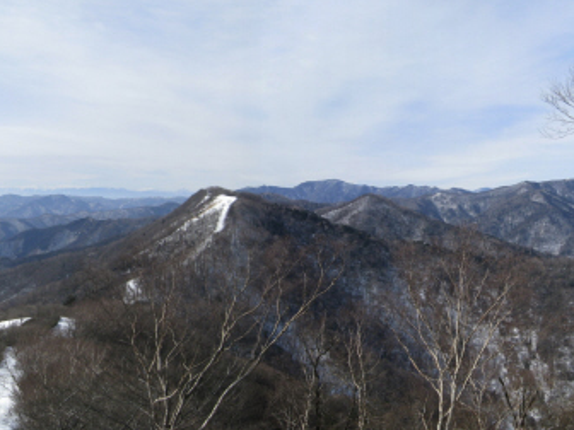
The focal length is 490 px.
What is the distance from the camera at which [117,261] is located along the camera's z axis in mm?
81007

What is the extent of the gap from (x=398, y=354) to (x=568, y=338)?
67.0ft

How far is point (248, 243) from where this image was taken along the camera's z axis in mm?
70068

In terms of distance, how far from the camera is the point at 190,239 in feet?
247

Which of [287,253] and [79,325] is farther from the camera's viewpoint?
[287,253]

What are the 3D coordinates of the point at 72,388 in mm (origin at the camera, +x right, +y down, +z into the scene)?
(-8772, 7494, 24051)

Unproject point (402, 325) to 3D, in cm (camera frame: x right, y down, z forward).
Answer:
(1363, 1300, 5591)

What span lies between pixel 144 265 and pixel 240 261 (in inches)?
468

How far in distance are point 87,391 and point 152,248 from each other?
197 feet

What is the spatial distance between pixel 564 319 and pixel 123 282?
167ft

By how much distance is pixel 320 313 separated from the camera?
63513 millimetres

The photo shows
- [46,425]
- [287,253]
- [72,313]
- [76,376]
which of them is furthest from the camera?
[287,253]

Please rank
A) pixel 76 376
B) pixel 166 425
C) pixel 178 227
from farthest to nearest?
pixel 178 227, pixel 76 376, pixel 166 425

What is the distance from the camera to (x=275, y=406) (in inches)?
1378

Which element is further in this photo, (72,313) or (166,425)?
(72,313)

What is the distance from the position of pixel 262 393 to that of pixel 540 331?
36936mm

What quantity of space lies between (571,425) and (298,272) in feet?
152

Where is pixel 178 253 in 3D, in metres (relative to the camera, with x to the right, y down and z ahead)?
(-13.48, 5.18, 71.04)

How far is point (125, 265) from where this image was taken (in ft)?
251

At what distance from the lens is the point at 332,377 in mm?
46959

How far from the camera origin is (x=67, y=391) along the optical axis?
75.7 ft

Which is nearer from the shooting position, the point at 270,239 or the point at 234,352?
the point at 234,352

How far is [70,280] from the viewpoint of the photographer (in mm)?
87785
